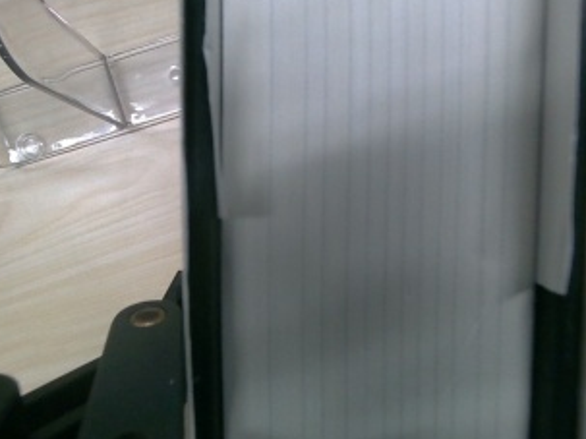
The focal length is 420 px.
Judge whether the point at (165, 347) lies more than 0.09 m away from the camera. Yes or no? No.
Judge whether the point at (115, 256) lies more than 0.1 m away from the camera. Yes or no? Yes.
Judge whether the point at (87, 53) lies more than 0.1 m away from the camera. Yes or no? Yes.
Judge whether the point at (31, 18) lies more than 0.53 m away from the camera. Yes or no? No.
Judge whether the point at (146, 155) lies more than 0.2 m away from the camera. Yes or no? Yes.
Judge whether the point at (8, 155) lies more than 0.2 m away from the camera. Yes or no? Yes.
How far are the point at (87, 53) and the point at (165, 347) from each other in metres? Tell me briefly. Somewhere around 0.247 m.
